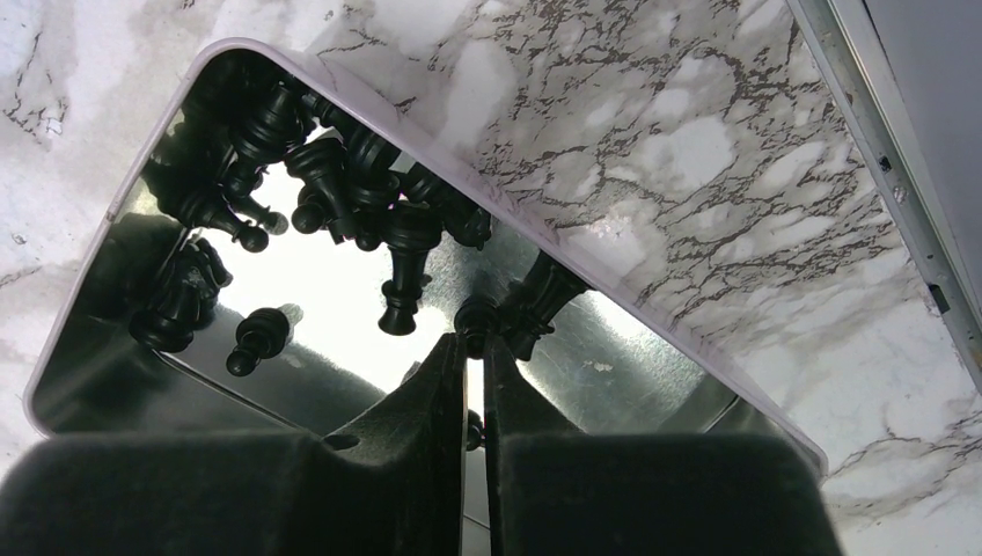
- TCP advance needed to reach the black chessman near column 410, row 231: 0.021 meters
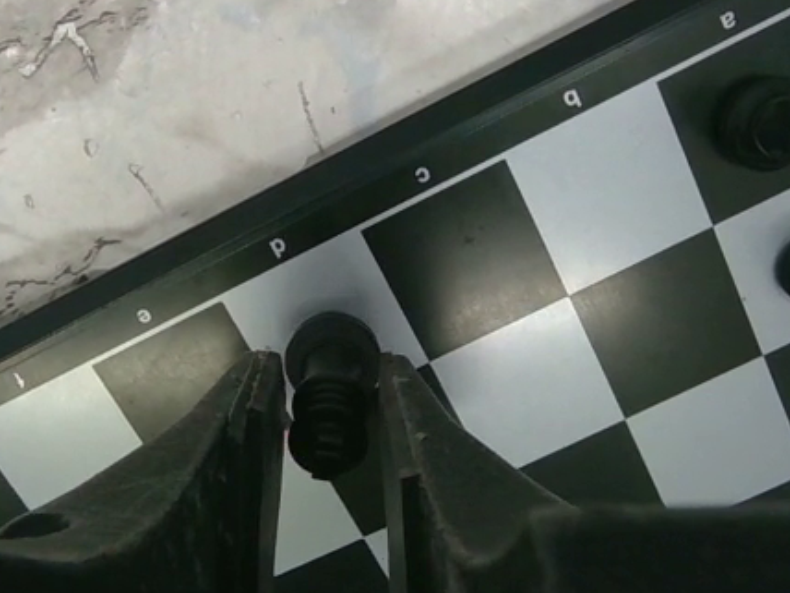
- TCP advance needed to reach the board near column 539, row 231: 0.027 meters
